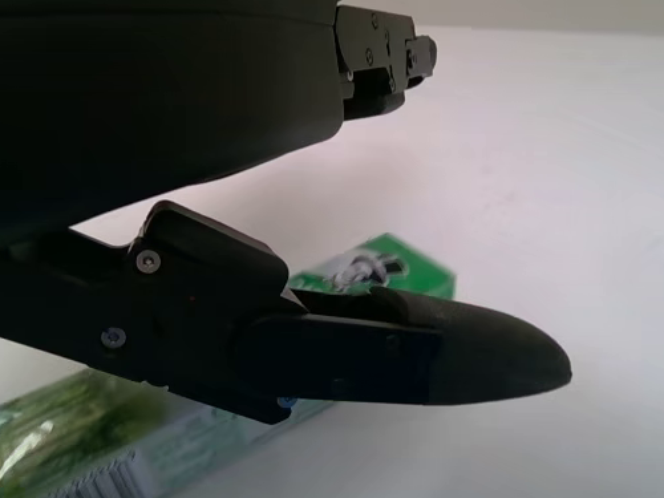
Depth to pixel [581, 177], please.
27.2 cm.
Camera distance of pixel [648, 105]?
33.1 cm.
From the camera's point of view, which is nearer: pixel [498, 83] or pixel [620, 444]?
Pixel [620, 444].
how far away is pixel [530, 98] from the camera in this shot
36.5 cm.
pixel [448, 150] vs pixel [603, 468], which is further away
Pixel [448, 150].
